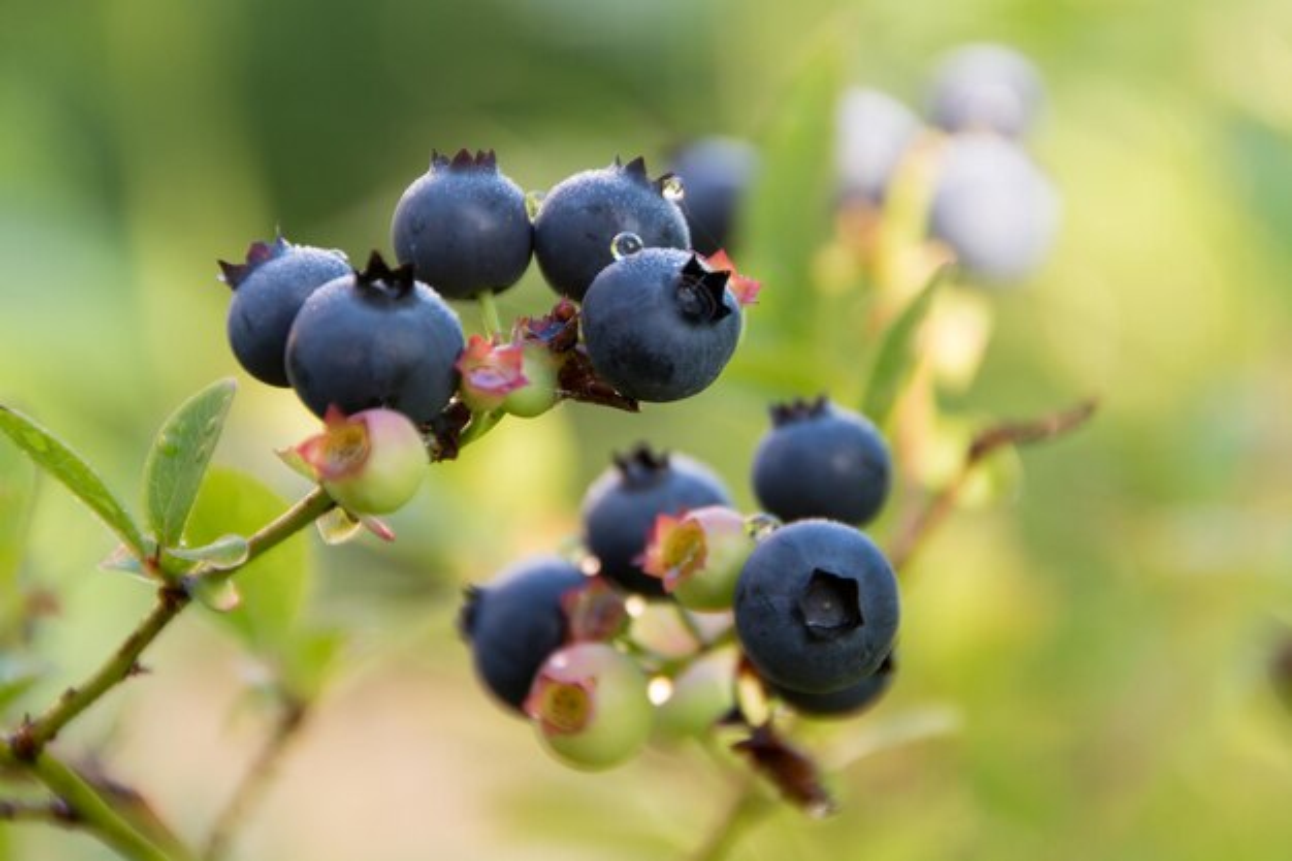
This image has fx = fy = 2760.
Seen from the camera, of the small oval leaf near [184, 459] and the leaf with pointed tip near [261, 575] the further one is the leaf with pointed tip.
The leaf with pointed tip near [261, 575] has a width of one centimetre.
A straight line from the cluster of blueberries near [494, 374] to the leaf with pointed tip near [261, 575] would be seven centimetres long.
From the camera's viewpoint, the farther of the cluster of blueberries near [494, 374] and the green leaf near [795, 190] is the green leaf.
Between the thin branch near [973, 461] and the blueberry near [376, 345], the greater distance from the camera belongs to the thin branch.
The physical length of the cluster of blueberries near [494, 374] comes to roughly four centimetres.
